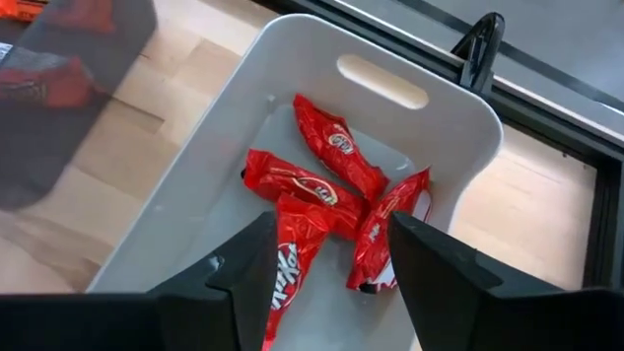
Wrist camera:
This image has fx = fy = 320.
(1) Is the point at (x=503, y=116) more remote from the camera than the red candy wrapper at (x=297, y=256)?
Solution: Yes
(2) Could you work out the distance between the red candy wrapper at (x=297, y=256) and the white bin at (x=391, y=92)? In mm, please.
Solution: Around 116mm
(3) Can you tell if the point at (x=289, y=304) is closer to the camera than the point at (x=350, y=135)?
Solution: Yes
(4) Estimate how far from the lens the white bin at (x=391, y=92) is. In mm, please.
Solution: Around 201mm
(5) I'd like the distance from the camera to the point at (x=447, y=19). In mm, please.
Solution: Around 1459mm
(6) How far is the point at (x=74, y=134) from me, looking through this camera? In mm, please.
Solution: Around 203mm
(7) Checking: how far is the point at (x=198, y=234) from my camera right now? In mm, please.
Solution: Around 203mm
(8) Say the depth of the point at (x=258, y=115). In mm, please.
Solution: Around 218mm
